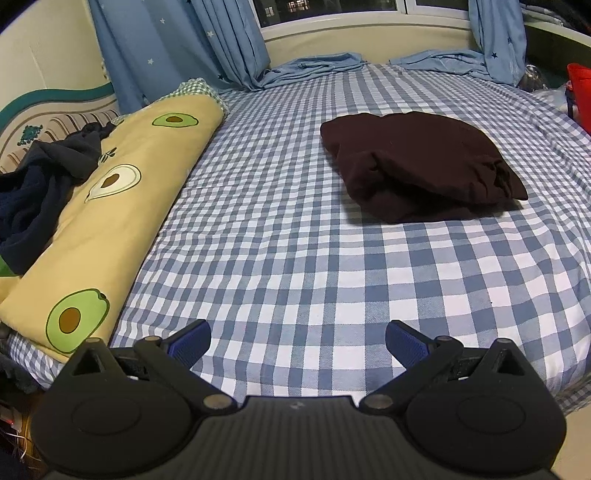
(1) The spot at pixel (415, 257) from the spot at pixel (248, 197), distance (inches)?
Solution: 13.1
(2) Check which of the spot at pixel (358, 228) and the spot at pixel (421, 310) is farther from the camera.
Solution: spot at pixel (358, 228)
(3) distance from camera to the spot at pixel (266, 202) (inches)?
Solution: 19.4
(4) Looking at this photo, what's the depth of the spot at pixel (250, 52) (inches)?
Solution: 39.4
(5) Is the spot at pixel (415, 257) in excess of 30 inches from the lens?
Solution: no
